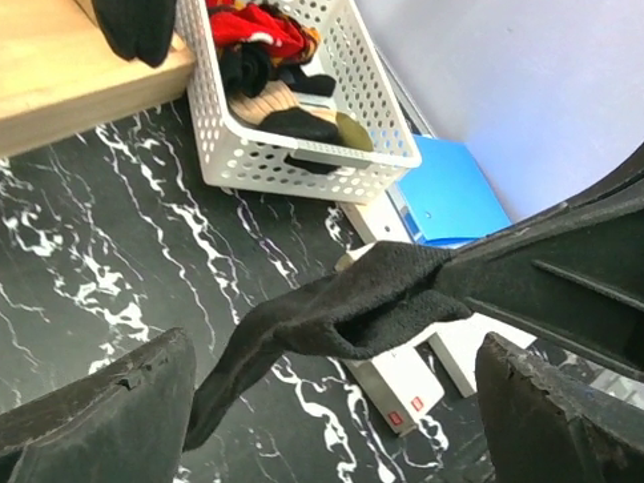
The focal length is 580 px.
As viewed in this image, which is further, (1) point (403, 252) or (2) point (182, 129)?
(2) point (182, 129)

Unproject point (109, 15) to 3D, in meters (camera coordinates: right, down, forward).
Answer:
(-0.116, -0.124, 0.327)

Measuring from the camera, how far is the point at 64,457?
80mm

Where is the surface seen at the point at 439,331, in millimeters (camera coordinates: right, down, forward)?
(125, 96, 600)

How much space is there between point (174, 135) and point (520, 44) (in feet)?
1.544

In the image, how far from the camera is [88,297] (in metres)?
0.447

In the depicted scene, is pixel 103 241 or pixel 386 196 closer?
pixel 103 241

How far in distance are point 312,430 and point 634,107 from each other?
0.530m

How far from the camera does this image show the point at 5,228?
44.2 centimetres

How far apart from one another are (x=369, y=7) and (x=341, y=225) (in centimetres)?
46.3

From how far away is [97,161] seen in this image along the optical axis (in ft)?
1.690

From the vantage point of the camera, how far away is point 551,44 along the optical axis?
2.392ft

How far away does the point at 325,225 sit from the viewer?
0.619 m

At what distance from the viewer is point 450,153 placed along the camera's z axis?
2.630 feet

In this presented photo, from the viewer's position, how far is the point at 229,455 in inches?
17.20

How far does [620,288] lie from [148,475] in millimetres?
165

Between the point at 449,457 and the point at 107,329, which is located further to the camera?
the point at 449,457

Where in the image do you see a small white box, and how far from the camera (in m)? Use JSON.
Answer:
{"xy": [407, 383], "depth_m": 0.519}
